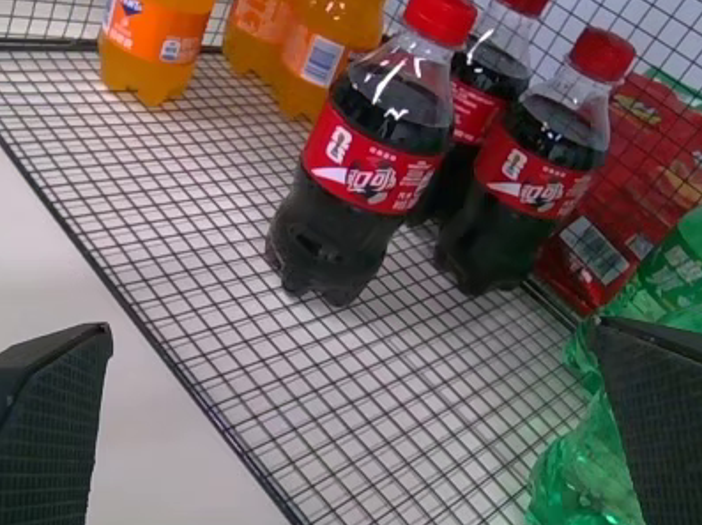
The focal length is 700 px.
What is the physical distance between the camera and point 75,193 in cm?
36.8

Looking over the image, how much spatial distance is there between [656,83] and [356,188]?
0.897 ft

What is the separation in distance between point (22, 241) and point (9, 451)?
0.942ft

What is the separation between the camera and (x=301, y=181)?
1.247 feet

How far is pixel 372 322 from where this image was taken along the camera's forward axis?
15.59 inches

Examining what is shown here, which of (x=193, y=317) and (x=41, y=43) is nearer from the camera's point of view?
(x=193, y=317)

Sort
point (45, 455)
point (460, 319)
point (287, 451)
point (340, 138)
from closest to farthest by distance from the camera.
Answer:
point (45, 455)
point (287, 451)
point (340, 138)
point (460, 319)

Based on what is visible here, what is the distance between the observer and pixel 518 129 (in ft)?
1.37

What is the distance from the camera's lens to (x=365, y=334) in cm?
38.5

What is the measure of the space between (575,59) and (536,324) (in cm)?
16.3

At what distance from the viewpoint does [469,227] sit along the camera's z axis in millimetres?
447

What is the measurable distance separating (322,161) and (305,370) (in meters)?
0.11

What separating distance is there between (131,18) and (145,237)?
0.16 meters

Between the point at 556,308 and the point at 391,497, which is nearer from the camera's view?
the point at 391,497

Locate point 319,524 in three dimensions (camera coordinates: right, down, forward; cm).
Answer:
(-1.3, 10.5, 27.6)

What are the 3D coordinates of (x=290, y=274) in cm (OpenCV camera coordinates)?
(-3.3, 0.7, 38.2)

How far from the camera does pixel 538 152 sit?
417 millimetres

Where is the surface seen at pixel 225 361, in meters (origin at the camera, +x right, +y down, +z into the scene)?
(-0.059, 0.046, 0.322)

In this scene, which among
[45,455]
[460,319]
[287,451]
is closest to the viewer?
[45,455]

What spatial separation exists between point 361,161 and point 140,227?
12.3cm

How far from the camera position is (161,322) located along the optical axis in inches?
12.74

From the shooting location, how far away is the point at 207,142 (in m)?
0.47

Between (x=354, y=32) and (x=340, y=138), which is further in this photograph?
(x=354, y=32)
